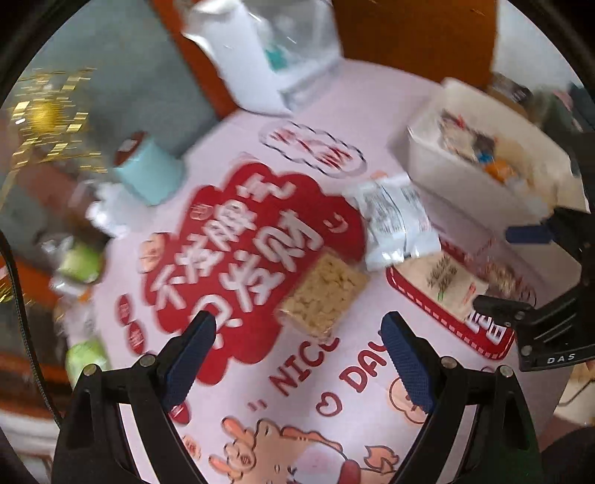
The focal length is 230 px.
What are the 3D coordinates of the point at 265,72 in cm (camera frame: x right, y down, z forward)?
(-5.1, -30.5, 29.9)

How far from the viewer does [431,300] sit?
9.00 inches

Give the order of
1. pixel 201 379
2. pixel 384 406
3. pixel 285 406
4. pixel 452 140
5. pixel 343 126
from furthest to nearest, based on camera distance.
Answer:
pixel 343 126, pixel 452 140, pixel 201 379, pixel 285 406, pixel 384 406

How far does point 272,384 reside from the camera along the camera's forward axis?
9.21 inches

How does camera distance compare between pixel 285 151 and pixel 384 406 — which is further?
pixel 285 151

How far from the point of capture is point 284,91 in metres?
0.344

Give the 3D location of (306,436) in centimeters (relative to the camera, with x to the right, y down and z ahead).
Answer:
(1.2, 21.0, 20.0)

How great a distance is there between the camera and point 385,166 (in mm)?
314

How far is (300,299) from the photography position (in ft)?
0.782

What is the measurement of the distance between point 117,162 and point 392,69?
27.33 inches

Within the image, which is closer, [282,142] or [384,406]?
[384,406]

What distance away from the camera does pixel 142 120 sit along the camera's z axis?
0.356 meters

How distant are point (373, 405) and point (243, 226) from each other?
0.291 m

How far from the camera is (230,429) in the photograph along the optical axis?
218 millimetres

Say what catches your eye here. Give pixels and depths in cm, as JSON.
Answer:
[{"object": "silver-white packet", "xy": [395, 219], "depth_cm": 21.8}, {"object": "white bin", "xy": [457, 175], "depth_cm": 21.1}, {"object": "beige cracker pack", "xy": [443, 282], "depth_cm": 21.5}]

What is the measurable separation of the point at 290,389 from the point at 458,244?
0.274 meters

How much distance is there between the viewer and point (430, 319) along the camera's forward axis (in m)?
0.221

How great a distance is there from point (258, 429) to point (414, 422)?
0.184m
